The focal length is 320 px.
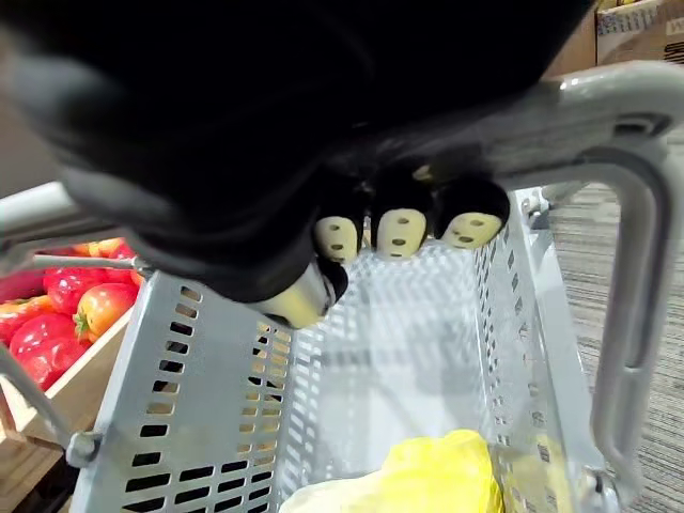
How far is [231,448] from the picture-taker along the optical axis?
0.827 ft

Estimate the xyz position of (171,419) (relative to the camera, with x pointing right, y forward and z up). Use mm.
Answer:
(-106, 212, -99)

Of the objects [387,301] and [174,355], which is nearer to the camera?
[174,355]

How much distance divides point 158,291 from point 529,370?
214 millimetres

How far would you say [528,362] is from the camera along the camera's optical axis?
14.1 cm

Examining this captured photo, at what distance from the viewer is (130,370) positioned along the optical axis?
0.188 metres

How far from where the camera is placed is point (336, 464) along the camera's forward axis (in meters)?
0.297

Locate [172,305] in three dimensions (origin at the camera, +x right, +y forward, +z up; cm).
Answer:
(-10.9, 21.9, -2.4)

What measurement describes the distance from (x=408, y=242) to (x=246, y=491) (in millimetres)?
269

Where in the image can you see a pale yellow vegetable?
(422,479)

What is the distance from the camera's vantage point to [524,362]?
14.7 centimetres

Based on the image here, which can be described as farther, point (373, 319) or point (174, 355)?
point (373, 319)

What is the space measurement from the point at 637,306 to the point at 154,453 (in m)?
0.244

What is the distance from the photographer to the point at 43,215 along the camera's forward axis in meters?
0.068

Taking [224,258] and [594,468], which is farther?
[594,468]

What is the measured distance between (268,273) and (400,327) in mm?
299

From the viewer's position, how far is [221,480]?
24.0 centimetres

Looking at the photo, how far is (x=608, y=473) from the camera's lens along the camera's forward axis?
0.303ft
